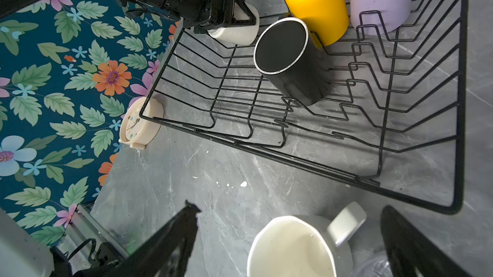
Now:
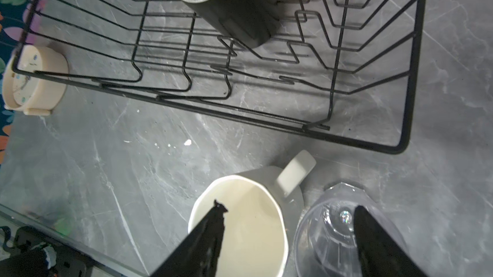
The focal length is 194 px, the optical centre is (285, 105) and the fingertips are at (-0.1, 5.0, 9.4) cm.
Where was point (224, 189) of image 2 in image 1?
[279, 231]
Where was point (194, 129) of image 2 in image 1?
[250, 172]
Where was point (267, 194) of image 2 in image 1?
[321, 241]
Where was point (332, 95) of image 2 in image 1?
[381, 152]
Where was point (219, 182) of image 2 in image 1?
[276, 222]
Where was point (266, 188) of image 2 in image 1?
[320, 234]
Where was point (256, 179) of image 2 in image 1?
[311, 223]
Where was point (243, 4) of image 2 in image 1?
[303, 73]
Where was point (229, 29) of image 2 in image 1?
[290, 91]
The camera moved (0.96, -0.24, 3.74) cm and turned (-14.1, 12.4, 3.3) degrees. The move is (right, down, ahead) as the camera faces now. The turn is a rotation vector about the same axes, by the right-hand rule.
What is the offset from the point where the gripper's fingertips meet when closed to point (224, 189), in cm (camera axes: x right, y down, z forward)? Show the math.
Match in image 1: (279, 231)
Lens distortion: small
With the camera's turn undone = (279, 231) rotated by (14.1, -12.4, -3.3) degrees = (244, 175)
Disparity in x = 244 - 224 = 20 px
Pixels from centre = 244 - 285 = -41 px
Depth = (focal length * move right - pixels from centre * move ahead) / disparity = (194 * 0.96 - (-41) * 3.74) / 20 = (186.24 - (-153.34)) / 20 = 339.58 / 20 = 17.0 cm
Right of the camera ≈ -5.4 cm
Down from the camera ≈ 7.0 cm
Offset = (right, down, depth) - fingertips = (-5.4, 7.0, 17.0) - (-0.1, 5.0, 9.4) = (-5.3, 2.0, 7.6) cm
Would closing now pinch that exact spot? no
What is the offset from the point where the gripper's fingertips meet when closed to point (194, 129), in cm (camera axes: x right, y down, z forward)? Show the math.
Match in image 1: (250, 172)
Lens distortion: small
With the camera's turn undone = (250, 172) rotated by (14.1, -12.4, -3.3) degrees = (210, 127)
Disparity in x = 210 - 194 = 16 px
Pixels from centre = 210 - 285 = -75 px
Depth = (focal length * move right - pixels from centre * move ahead) / disparity = (194 * 0.96 - (-75) * 3.74) / 16 = (186.24 - (-280.5)) / 16 = 466.74 / 16 = 29.2 cm
Right of the camera ≈ -13.9 cm
Down from the camera ≈ 3.5 cm
Offset = (right, down, depth) - fingertips = (-13.9, 3.5, 29.2) - (-0.1, 5.0, 9.4) = (-13.8, -1.5, 19.8) cm
Would closing now pinch that exact spot? no
